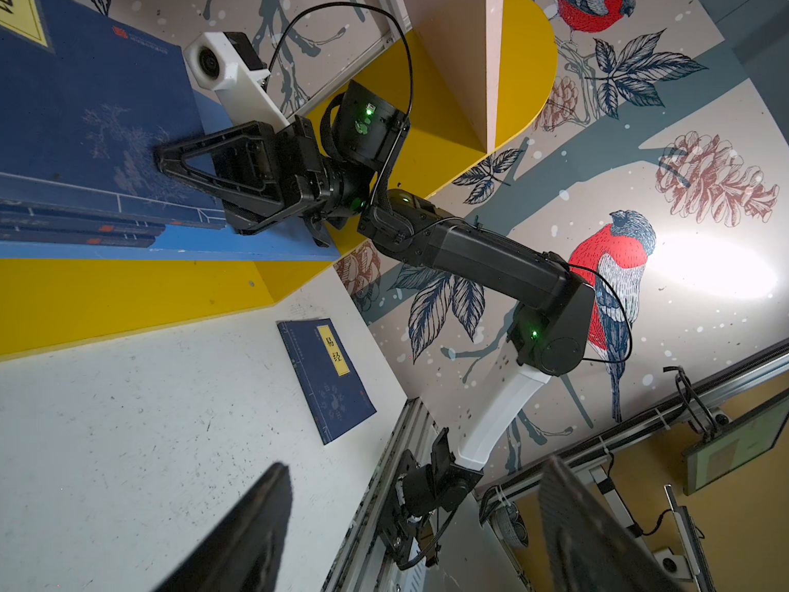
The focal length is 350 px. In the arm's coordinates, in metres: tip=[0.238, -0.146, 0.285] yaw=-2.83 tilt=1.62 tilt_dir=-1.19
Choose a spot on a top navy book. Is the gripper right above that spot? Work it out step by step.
Top navy book: at (53, 93)
Spot straight below the gripper: below the image
Gap right in the image ≈ -0.184 m
Gap up in the image ≈ 0.129 m
Image right, in the arm's axes = (cos(yaw), sin(yaw)) = (cos(-2.83), sin(-2.83)) = (-0.952, -0.307)
Image up, in the arm's axes = (-sin(yaw), cos(yaw)) = (0.307, -0.952)
Move = gap right × image right + gap up × image up = -0.184 × (-0.952, -0.307) + 0.129 × (0.307, -0.952) = (0.215, -0.066) m
Target = tip + move = (0.238, -0.146) + (0.215, -0.066) = (0.453, -0.212) m
Length of the move = √(0.215² + (-0.066)²) = 0.225 m
Lined up (within 0.02 m)? 0.225 ≥ 0.02, so no
